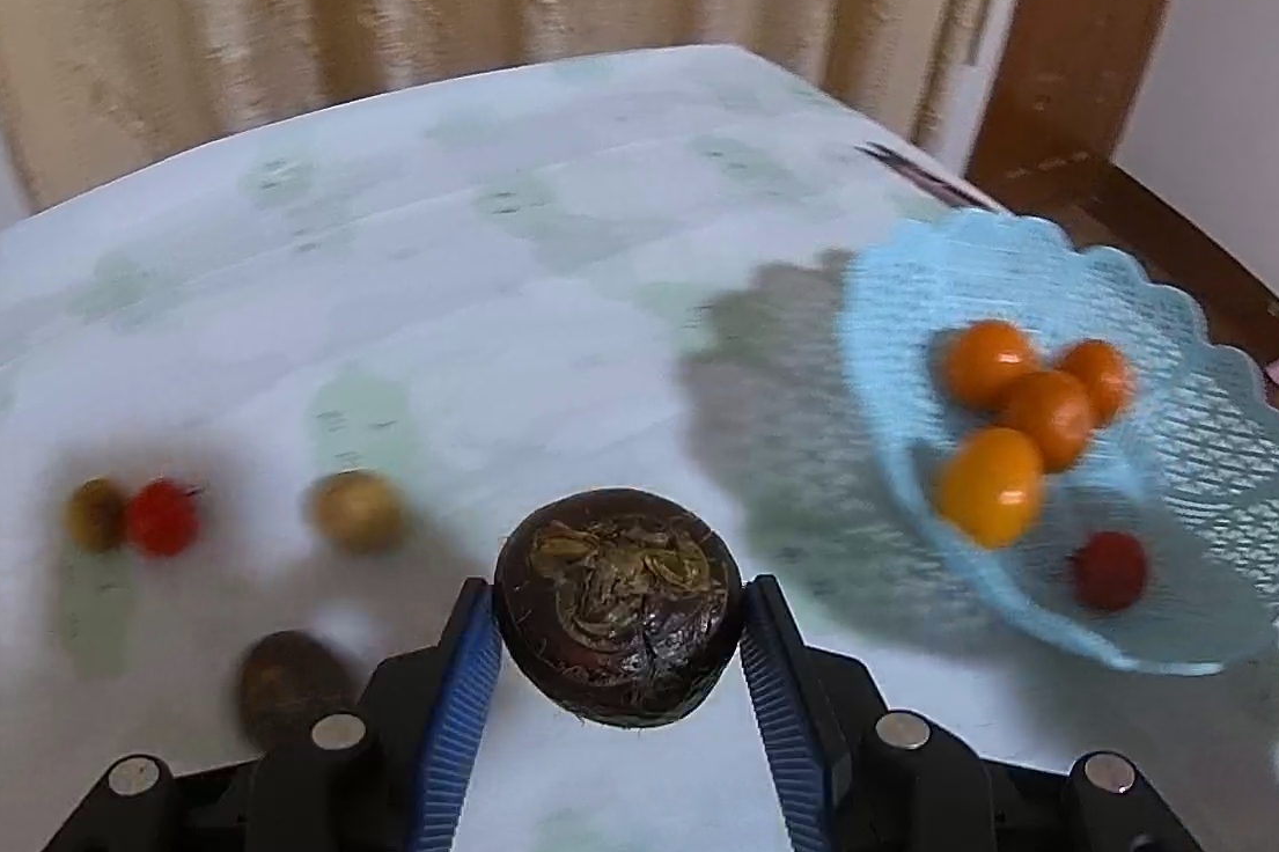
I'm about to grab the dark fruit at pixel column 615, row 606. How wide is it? 42 mm
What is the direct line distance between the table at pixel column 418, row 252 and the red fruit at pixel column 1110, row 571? 325 mm
